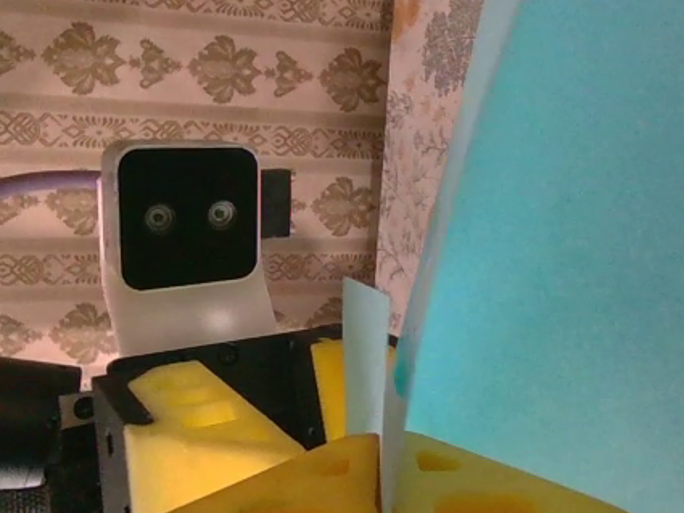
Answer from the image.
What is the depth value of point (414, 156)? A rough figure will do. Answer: Approximately 56 cm
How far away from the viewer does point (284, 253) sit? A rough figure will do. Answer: Approximately 71 cm
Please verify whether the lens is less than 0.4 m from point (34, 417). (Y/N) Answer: Y
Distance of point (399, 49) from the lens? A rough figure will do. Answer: Approximately 59 cm
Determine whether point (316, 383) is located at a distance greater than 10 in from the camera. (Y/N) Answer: N
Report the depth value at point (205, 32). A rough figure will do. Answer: Approximately 64 cm
